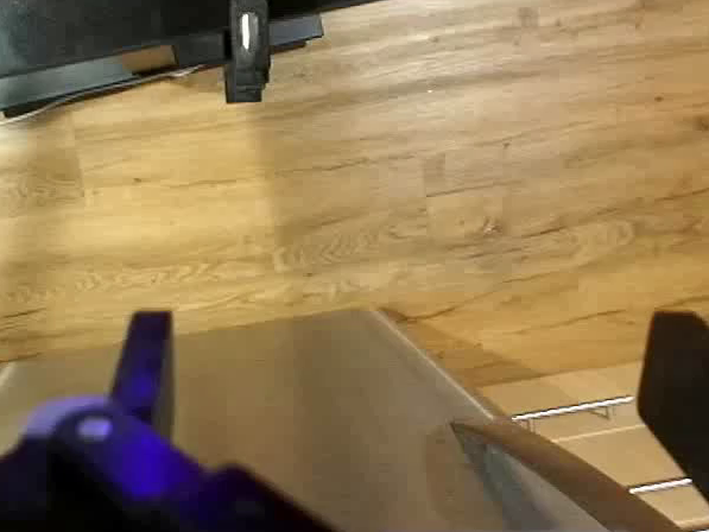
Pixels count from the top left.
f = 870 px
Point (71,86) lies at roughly 1.45 m from the camera.
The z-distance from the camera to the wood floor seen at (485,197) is 1.71 m.
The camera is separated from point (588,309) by 1.77 m.
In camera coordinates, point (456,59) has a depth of 1.66 m.
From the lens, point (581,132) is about 1.73 m away.
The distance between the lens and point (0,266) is 1.52 m.
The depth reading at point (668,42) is 1.73 m.
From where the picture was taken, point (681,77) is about 1.75 m away.
